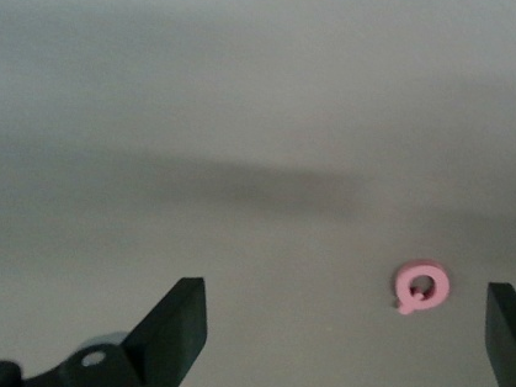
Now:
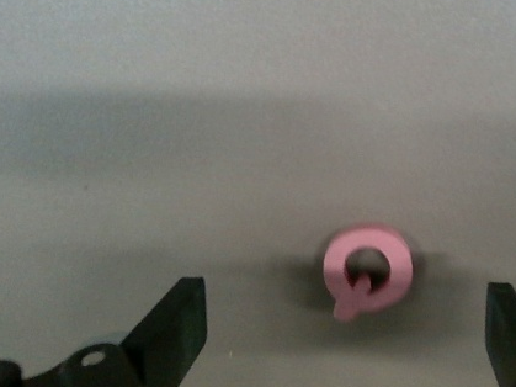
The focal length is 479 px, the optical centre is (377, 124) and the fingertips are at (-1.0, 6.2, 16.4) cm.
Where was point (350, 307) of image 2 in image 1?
[410, 308]
